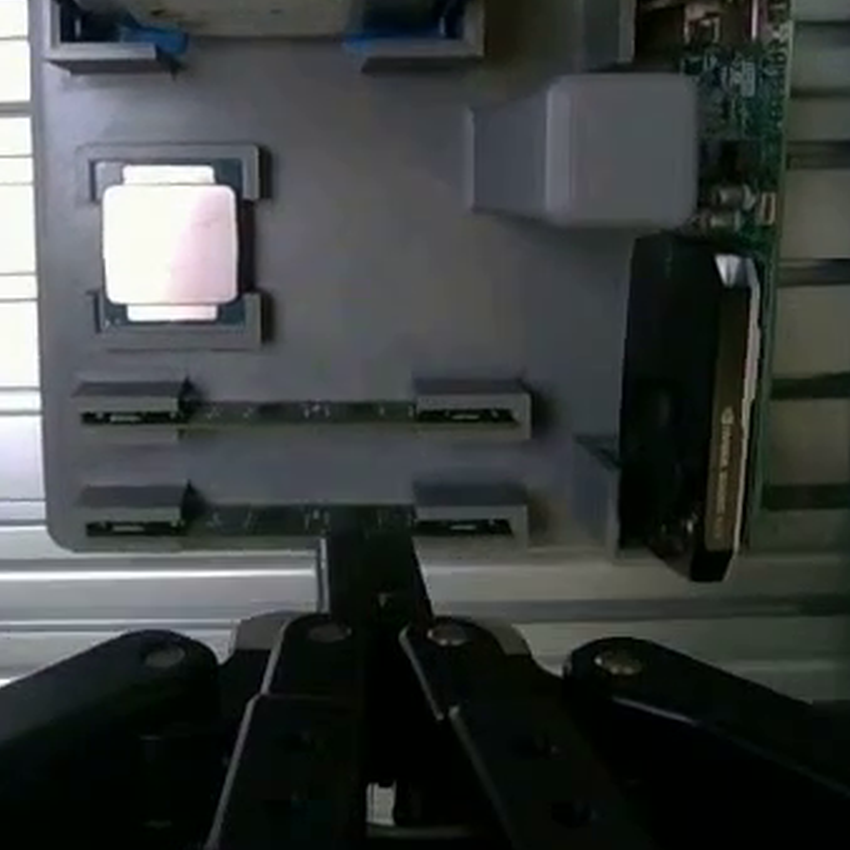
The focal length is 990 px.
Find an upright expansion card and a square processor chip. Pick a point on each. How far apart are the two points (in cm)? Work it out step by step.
Upright expansion card: pixel (705, 307), depth ≈ 25.8 cm
Square processor chip: pixel (171, 239), depth ≈ 31.4 cm
Offset across the image ≈ 14.8 cm
Depth offset = 31.4 - 25.8 = 5.6 cm
Total distance = √(offset across the image² + depth offset²) = √(14.8² + 5.6²) = 15.8 cm
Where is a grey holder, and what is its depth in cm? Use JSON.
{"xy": [342, 239], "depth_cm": 32.7}
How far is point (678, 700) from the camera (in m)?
0.096
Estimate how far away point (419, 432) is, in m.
0.326
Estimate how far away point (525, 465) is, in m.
0.333
